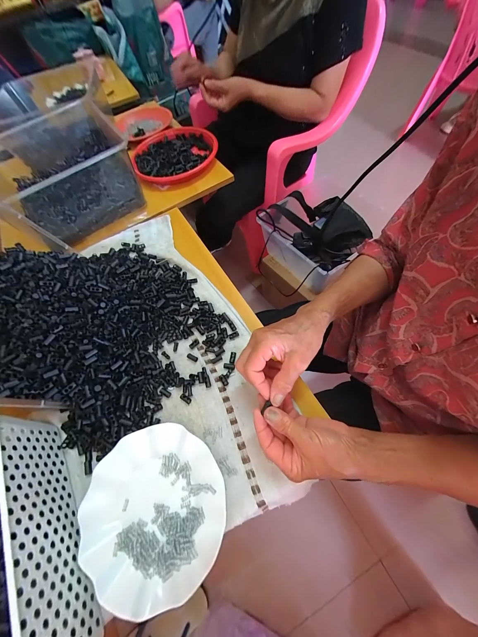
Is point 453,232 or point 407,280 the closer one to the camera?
point 453,232

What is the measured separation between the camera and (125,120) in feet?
2.747

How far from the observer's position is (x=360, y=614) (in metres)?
0.567

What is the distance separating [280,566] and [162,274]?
0.827 m

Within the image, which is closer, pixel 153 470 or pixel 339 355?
pixel 153 470

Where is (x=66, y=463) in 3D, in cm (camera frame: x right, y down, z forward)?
(-25.1, 21.1, 34.0)

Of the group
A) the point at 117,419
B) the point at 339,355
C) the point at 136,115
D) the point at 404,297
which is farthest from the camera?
the point at 136,115

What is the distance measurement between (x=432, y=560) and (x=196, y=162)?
1235 millimetres

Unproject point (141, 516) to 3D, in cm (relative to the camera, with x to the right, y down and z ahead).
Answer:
(-12.7, 26.0, 30.6)

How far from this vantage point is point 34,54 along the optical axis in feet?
3.968

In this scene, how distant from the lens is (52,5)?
1291 millimetres

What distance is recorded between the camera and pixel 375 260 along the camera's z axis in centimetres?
35.7

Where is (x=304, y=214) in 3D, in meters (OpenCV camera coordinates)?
(0.229, -0.367, 0.821)

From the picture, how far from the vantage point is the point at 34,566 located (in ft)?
0.766

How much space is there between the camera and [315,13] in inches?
21.50

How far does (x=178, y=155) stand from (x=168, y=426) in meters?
0.668

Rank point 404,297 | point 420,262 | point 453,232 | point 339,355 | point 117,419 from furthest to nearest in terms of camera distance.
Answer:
point 339,355 → point 117,419 → point 404,297 → point 420,262 → point 453,232

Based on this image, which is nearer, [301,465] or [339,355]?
[301,465]

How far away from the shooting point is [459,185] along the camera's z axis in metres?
0.222

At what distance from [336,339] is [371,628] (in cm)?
71.0

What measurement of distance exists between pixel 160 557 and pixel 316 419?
25.1 centimetres

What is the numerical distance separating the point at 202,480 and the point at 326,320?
10.51 inches

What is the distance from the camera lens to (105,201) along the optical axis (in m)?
0.521
